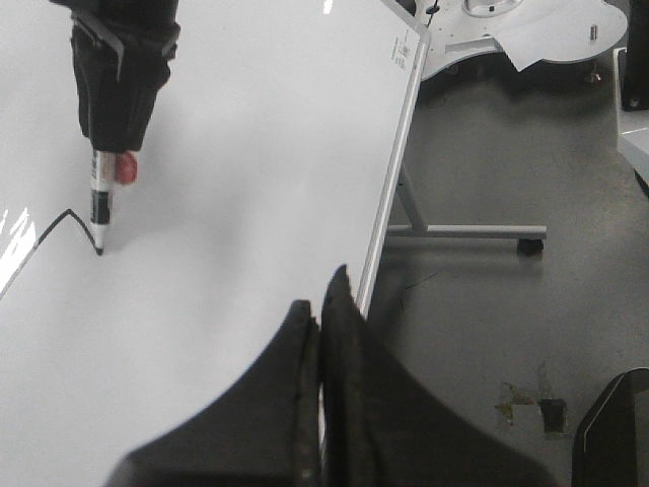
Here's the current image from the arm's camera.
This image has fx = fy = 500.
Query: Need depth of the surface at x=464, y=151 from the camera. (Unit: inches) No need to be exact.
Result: About 61 in.
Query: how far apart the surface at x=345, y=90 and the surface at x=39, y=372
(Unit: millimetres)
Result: Straight line: 430 mm.
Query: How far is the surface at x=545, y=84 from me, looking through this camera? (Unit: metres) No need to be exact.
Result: The camera is 1.58 m from the surface at x=545, y=84.
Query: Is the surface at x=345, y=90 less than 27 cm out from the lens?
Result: No.
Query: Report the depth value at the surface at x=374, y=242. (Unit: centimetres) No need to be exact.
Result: I'd estimate 58 cm.
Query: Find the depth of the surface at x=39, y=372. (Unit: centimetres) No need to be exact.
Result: 35 cm, roughly.
